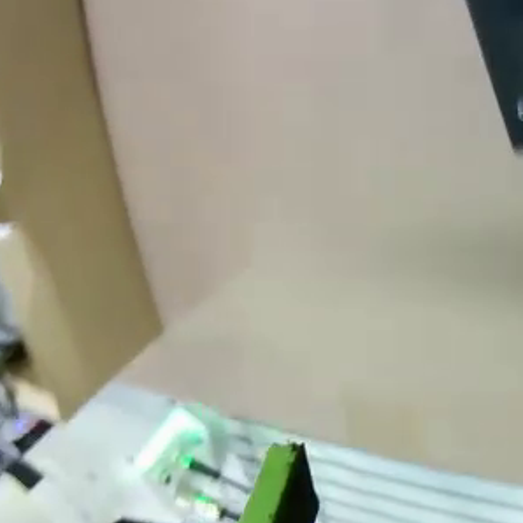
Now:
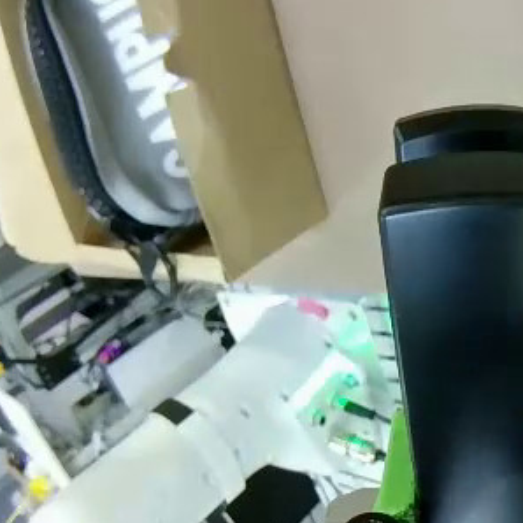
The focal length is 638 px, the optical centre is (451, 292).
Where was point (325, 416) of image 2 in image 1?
[171, 475]
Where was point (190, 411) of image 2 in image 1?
[40, 476]
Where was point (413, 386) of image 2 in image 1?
on the gripper
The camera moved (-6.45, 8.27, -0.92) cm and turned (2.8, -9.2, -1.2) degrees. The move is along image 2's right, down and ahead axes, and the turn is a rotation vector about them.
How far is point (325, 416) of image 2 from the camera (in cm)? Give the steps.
In image 1: (171, 475)
Lens distortion: too large to triangulate
Depth by eye ≈ 62.4 cm
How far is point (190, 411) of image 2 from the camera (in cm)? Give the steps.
In image 1: (40, 476)
Lens distortion: too large to triangulate
Depth by eye ≈ 55.8 cm
